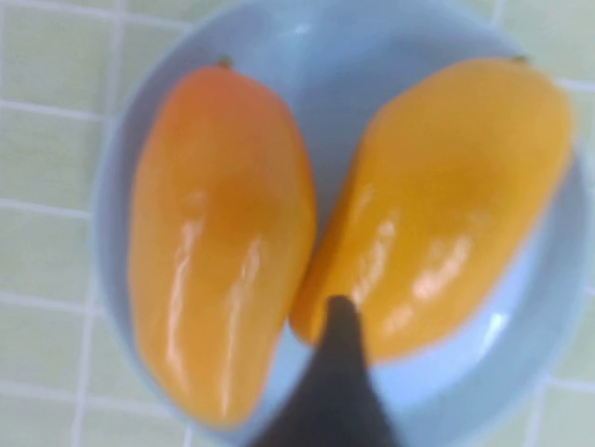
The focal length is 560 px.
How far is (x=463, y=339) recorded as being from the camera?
23.5 cm

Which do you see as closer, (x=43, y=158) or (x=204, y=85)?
(x=204, y=85)

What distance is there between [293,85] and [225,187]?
0.068 meters

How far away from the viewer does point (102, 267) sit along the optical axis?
0.219 meters

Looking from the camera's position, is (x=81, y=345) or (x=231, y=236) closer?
(x=231, y=236)

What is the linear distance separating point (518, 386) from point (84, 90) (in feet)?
0.700

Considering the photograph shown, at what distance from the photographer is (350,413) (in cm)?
7.2

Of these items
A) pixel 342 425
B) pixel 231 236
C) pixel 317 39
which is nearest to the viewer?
pixel 342 425

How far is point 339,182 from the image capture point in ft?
0.741

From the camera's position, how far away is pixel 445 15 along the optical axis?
0.218 meters

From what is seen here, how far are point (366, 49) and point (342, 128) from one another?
1.20 inches

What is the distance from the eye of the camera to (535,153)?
7.02 inches

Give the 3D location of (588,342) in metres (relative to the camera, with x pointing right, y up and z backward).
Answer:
(0.125, -0.047, -0.236)

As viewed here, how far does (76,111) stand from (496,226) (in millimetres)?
160

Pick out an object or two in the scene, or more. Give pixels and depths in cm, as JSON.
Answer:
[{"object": "blue plate", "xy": [335, 75], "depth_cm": 21.9}]

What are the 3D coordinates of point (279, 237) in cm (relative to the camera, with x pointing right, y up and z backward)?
(-0.3, -0.3, -17.6)

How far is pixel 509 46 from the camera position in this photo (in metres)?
0.221

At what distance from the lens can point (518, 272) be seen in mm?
232
